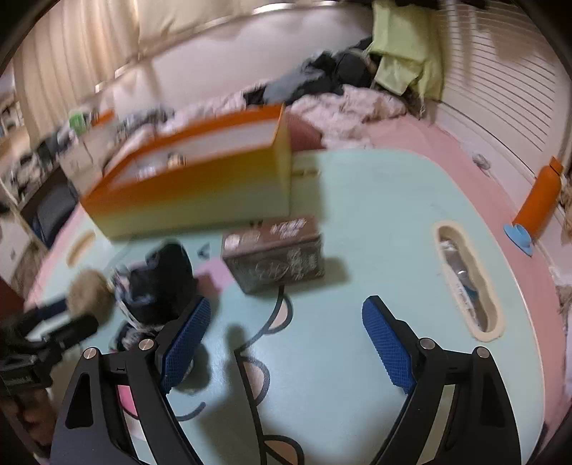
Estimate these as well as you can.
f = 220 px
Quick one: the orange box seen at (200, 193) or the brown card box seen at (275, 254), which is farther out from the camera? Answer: the orange box
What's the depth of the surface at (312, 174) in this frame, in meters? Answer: ~0.222 m
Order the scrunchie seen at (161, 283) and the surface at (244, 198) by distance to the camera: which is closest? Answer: the scrunchie seen at (161, 283)
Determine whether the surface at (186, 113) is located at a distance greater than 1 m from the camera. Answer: no
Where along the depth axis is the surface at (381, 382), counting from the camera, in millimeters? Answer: ~87 mm
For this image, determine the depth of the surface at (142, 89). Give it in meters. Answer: ~0.961 m
